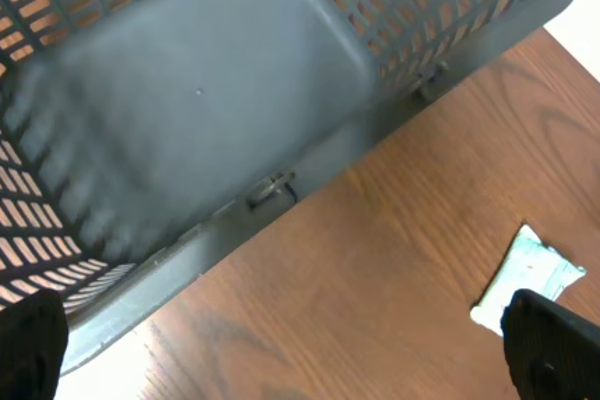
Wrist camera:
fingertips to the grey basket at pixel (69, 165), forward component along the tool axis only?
338 millimetres

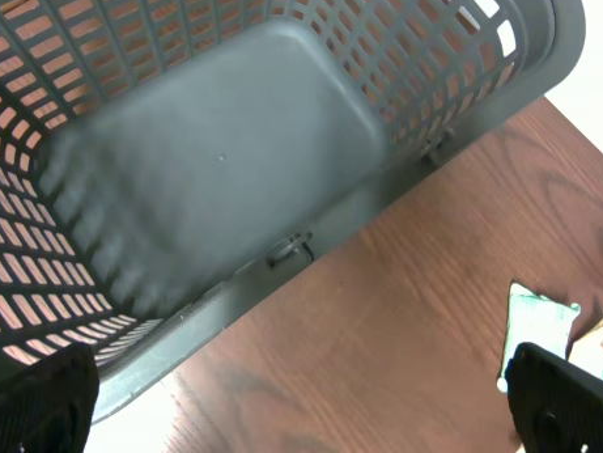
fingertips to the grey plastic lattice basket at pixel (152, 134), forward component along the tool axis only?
389 millimetres

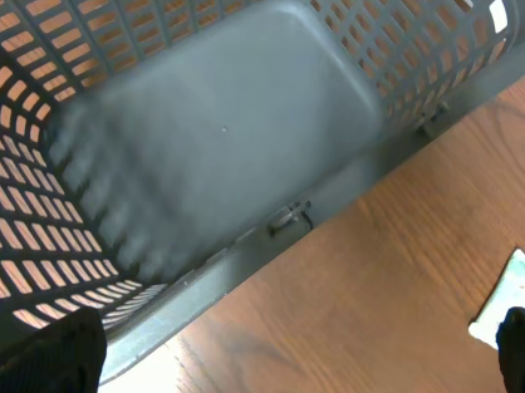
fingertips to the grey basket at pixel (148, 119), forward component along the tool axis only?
402 millimetres

